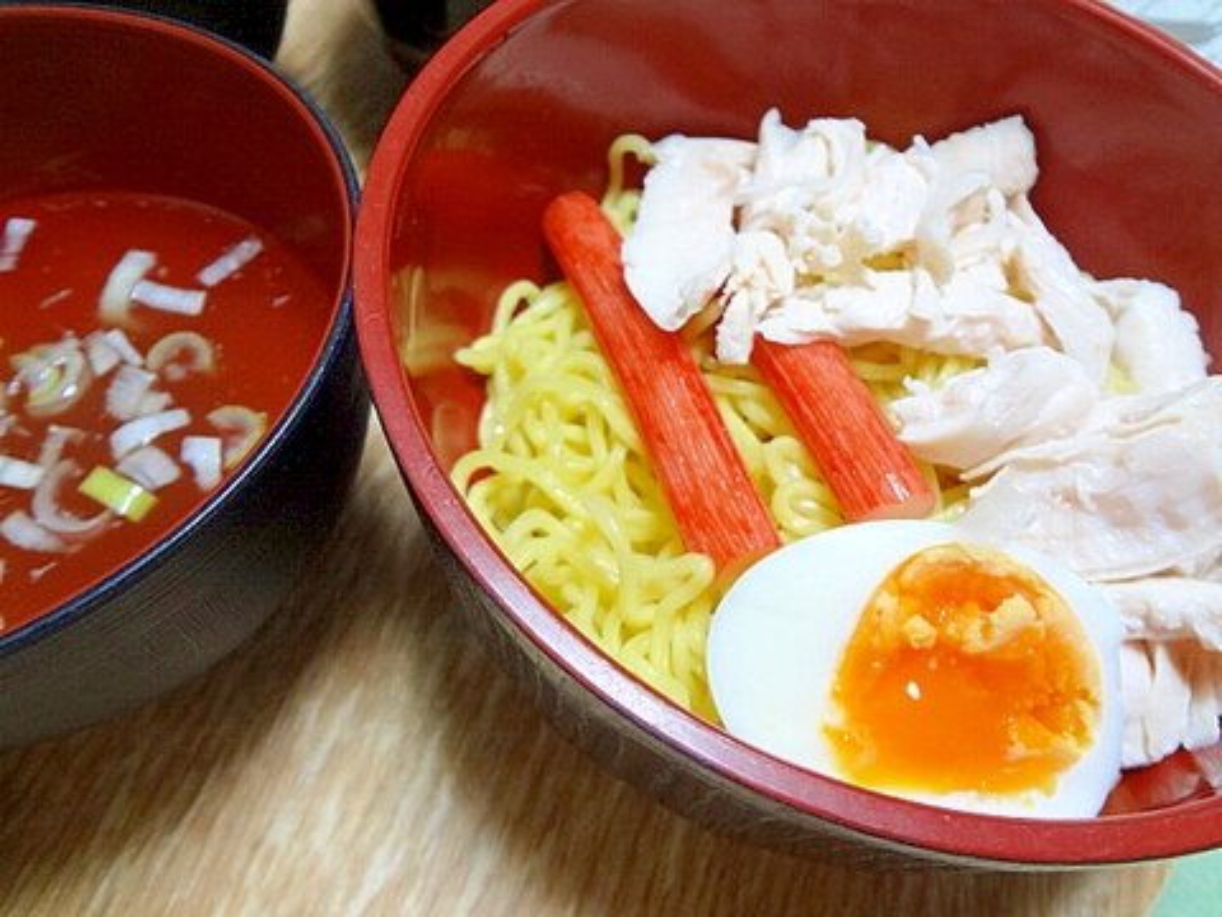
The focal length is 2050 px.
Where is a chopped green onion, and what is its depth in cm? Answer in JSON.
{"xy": [118, 492], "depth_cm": 32.2}
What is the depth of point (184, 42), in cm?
33.2
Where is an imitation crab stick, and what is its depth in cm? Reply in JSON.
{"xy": [660, 396], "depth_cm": 32.7}
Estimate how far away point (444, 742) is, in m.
0.324
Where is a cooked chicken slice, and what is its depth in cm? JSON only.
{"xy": [996, 408], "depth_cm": 32.1}
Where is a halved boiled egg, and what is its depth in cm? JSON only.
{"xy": [927, 668], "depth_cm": 29.2}
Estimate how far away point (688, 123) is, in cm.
36.4
